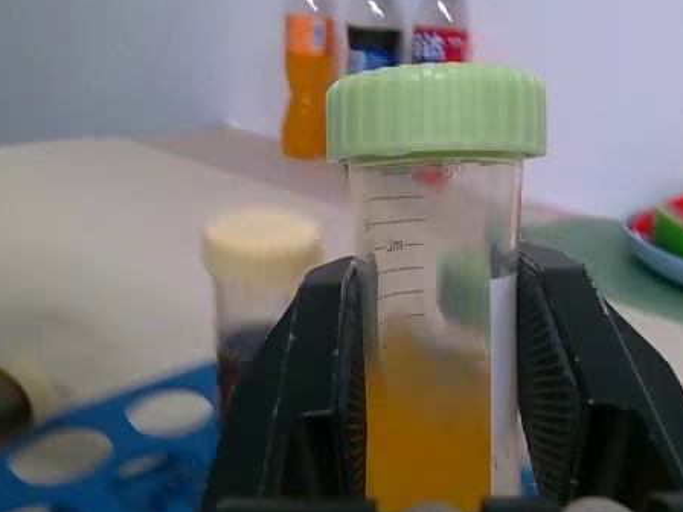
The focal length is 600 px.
the point at (95, 482) z-depth (millimetres):
176
direct distance the point at (95, 482)–the point at (619, 267) (millimetres):
447
camera-nearest of the point at (619, 267) and the point at (378, 208):
point at (378, 208)
the point at (563, 355) camera depth (millimetres):
71
distance camera to the point at (366, 153) (millimetres):
89
the point at (563, 355) / the point at (378, 208) distance (millimetres):
36
